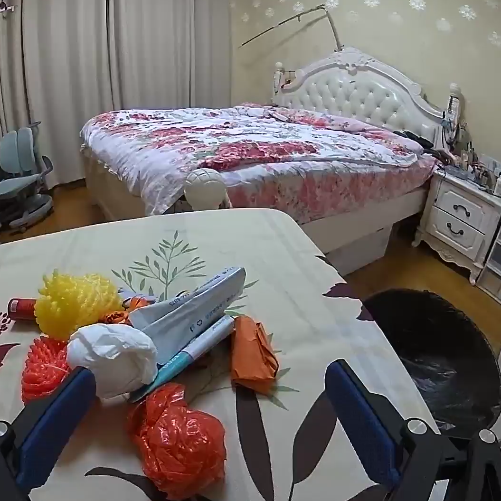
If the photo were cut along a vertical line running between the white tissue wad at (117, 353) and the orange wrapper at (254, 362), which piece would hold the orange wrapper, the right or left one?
Right
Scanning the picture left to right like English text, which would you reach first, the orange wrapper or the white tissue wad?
The white tissue wad
